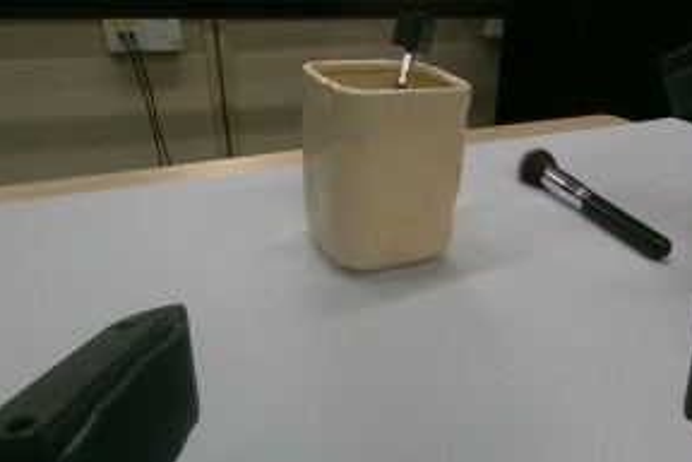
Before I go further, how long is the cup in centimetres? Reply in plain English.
Probably 13.3 cm.
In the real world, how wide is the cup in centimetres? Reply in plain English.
About 9.3 cm across.
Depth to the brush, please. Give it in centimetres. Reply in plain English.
The camera is 39.5 cm from the brush.
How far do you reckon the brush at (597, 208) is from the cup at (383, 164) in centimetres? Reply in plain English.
Somewhere around 19.9 cm.
